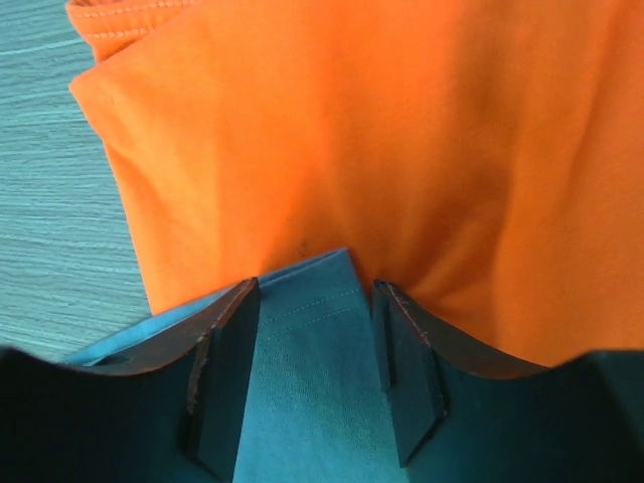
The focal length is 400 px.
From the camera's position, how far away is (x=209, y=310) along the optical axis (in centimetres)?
10.6

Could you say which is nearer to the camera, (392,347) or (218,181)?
(392,347)

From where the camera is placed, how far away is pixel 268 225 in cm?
15.8

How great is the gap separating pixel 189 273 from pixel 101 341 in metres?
0.084

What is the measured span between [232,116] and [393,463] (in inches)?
5.66

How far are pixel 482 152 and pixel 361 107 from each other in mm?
44

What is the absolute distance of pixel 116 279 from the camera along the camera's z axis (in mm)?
206

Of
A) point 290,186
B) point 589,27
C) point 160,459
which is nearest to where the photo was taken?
point 160,459

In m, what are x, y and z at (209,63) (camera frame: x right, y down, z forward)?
(-0.044, -0.068, 0.151)

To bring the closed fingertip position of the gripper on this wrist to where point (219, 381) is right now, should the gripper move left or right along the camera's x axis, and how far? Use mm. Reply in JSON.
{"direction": "left", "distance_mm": 22}

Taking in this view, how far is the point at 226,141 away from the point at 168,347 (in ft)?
0.325

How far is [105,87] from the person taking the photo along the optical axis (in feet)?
0.526

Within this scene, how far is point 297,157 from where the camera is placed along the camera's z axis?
0.494 feet

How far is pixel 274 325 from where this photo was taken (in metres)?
0.154

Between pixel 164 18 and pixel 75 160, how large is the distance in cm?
9.9

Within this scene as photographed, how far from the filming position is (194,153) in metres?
0.160

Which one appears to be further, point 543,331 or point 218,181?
point 218,181

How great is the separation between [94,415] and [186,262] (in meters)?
0.127

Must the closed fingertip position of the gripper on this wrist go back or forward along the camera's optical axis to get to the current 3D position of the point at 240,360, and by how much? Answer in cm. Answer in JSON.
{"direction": "back", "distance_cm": 3.4}

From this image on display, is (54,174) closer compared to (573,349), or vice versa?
(573,349)

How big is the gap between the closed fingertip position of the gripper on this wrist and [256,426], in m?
0.063

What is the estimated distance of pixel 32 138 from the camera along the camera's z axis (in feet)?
0.722

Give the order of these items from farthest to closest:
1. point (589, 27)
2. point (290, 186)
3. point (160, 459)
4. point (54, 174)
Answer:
point (54, 174) > point (290, 186) > point (589, 27) > point (160, 459)

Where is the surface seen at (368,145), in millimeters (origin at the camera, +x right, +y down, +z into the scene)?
(16, -34, 139)

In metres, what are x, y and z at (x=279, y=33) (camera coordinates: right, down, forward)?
(-0.016, -0.074, 0.139)

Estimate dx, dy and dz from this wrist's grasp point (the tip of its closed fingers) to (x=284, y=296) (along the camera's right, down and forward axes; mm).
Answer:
(-12, 3, 3)

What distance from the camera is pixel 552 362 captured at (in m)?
0.127
